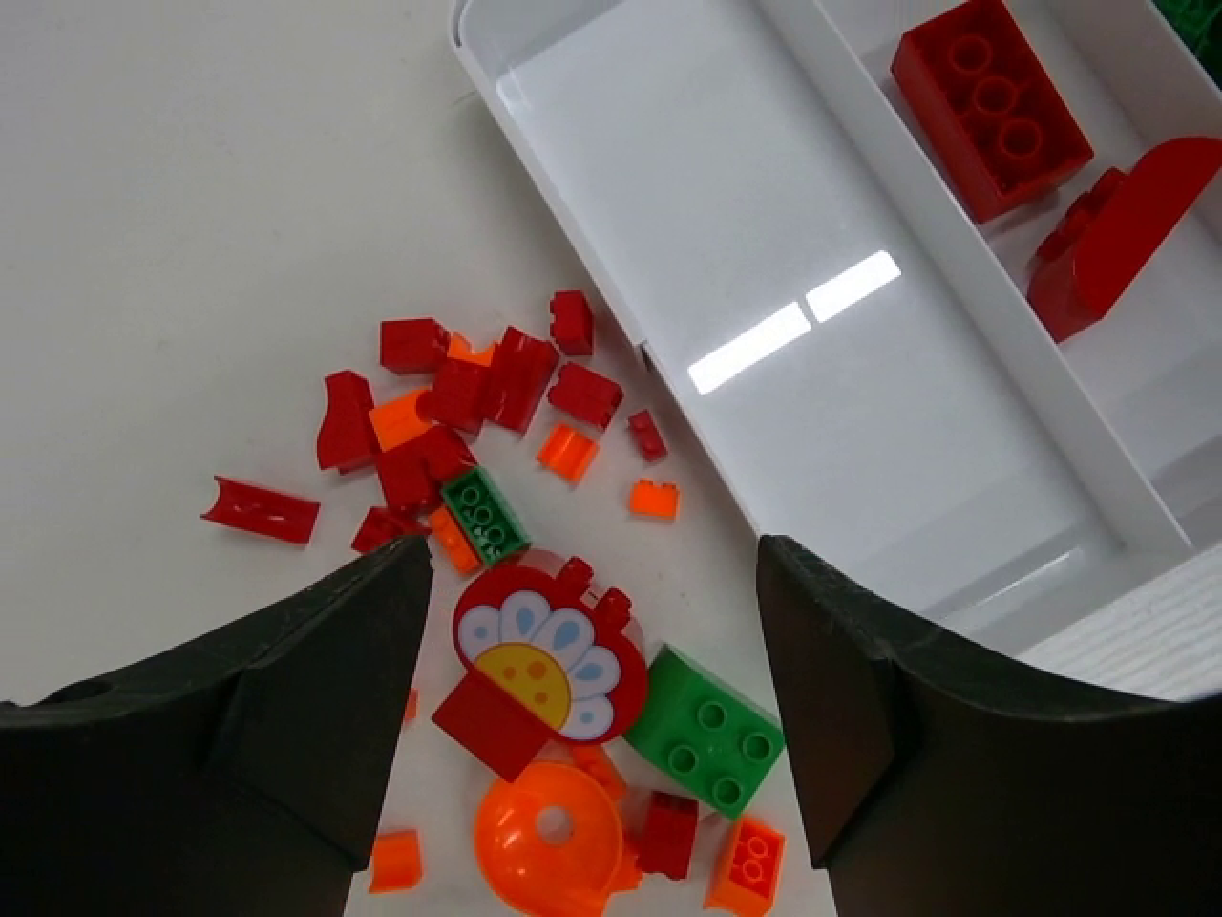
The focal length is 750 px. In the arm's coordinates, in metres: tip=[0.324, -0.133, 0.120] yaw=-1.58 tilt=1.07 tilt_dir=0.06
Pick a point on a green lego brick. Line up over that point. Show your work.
Green lego brick: at (701, 734)
Spot straight below the gripper: (639, 570)
Offset right in the picture ~ 0.020 m
Offset up in the picture ~ -0.051 m
Picture right, in the arm's axes = (cos(yaw), sin(yaw)) = (cos(-1.58), sin(-1.58)) = (-0.009, -1.000)
Picture up, in the arm's axes = (-sin(yaw), cos(yaw)) = (1.000, -0.009)
Move = offset right * picture right + offset up * picture up = 0.020 * (-0.009, -1.000) + (-0.051) * (1.000, -0.009) = (-0.051, -0.020) m
Goal = tip + move = (0.324, -0.133) + (-0.051, -0.020) = (0.273, -0.153) m
Distance to move = sqrt((-0.051)**2 + (-0.020)**2) = 0.055 m
Lined up already (within 0.02 m)? 0.055 >= 0.02, so no
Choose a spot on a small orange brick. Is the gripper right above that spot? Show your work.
Small orange brick: at (652, 497)
Spot straight below the gripper: (639, 570)
Offset right in the picture ~ 0.005 m
Offset up in the picture ~ 0.024 m
Picture right, in the arm's axes = (cos(yaw), sin(yaw)) = (cos(-1.58), sin(-1.58)) = (-0.009, -1.000)
Picture up, in the arm's axes = (-sin(yaw), cos(yaw)) = (1.000, -0.009)
Move = offset right * picture right + offset up * picture up = 0.005 * (-0.009, -1.000) + 0.024 * (1.000, -0.009) = (0.024, -0.005) m
Goal = tip + move = (0.324, -0.133) + (0.024, -0.005) = (0.348, -0.138) m
Distance to move = sqrt(0.024**2 + (-0.005)**2) = 0.025 m
Lined up (within 0.02 m)? 0.025 >= 0.02, so no
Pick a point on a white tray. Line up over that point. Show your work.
White tray: at (846, 342)
Spot straight below the gripper: (639, 570)
Offset right in the picture ~ 0.071 m
Offset up in the picture ~ 0.076 m
Picture right, in the arm's axes = (cos(yaw), sin(yaw)) = (cos(-1.58), sin(-1.58)) = (-0.009, -1.000)
Picture up, in the arm's axes = (-sin(yaw), cos(yaw)) = (1.000, -0.009)
Move = offset right * picture right + offset up * picture up = 0.071 * (-0.009, -1.000) + 0.076 * (1.000, -0.009) = (0.075, -0.072) m
Goal = tip + move = (0.324, -0.133) + (0.075, -0.072) = (0.399, -0.205) m
Distance to move = sqrt(0.075**2 + (-0.072)**2) = 0.104 m
Lined up already (within 0.02 m)? 0.104 >= 0.02, so no
